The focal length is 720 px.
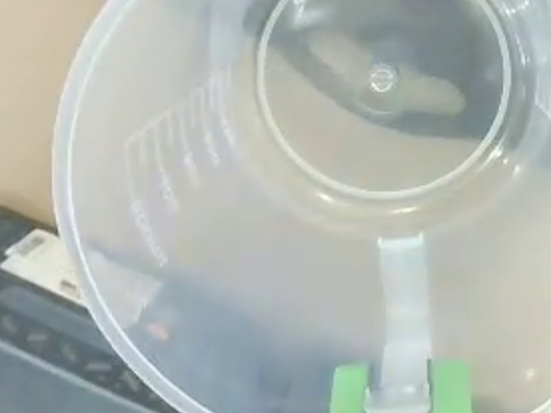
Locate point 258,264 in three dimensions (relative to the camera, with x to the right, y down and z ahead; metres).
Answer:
(-0.004, 0.014, 0.170)

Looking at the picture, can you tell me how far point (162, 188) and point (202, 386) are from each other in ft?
0.145

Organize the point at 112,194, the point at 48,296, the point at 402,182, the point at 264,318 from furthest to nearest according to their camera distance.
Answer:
the point at 48,296 → the point at 402,182 → the point at 264,318 → the point at 112,194

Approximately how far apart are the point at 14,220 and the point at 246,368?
1.078ft

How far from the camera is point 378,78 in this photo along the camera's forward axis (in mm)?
201

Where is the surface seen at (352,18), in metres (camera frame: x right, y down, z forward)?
(0.021, -0.052, 0.194)

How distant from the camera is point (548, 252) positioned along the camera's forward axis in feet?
0.467

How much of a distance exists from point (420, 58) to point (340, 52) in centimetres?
2.2

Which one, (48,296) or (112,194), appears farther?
(48,296)

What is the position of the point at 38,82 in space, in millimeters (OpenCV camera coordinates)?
(-139, -72, 406)

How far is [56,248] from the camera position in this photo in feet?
1.370

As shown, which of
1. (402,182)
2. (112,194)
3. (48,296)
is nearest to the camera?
(112,194)

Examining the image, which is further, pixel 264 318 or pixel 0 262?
pixel 0 262

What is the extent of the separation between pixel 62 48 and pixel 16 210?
11.0 centimetres

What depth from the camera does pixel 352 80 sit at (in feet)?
0.664

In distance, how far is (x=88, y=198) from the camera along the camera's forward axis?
0.128m

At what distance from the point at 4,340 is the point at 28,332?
17mm

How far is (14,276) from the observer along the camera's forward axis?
0.376m

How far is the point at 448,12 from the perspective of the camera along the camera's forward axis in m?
0.187

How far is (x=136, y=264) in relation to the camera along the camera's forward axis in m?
0.139

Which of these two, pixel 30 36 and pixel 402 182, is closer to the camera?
pixel 402 182

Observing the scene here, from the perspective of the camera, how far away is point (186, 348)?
136mm

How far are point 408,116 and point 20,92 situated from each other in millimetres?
282
